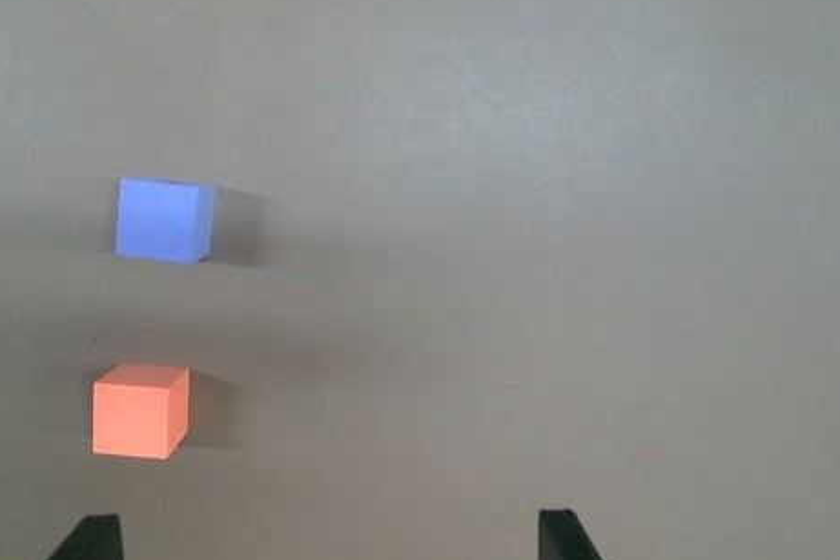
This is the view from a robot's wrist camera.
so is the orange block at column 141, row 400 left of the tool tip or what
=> Yes
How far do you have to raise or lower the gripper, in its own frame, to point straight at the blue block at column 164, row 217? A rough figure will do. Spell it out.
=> Five centimetres up
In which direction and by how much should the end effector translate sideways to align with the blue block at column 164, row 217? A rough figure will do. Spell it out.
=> Fifteen centimetres to the left
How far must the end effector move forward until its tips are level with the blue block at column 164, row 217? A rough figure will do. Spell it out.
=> Thirty-nine centimetres
